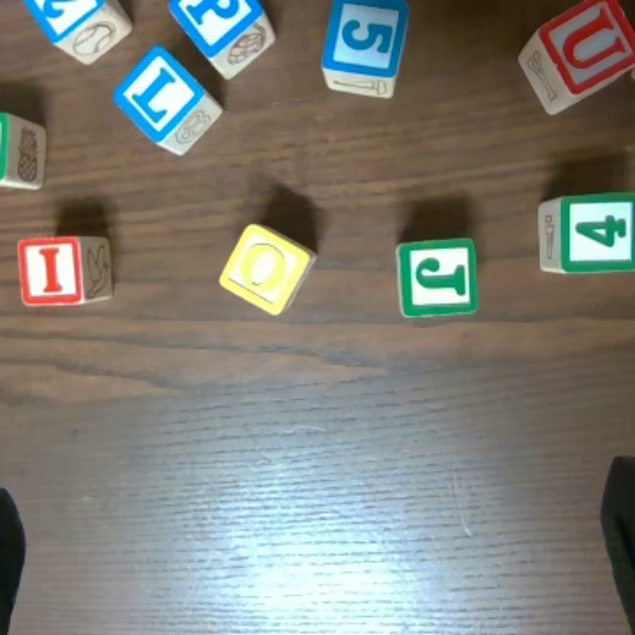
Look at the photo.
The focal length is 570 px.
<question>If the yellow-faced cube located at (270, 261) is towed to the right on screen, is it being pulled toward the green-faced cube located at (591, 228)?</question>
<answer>yes</answer>
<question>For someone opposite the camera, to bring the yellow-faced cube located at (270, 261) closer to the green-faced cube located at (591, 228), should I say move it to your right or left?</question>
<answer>left</answer>
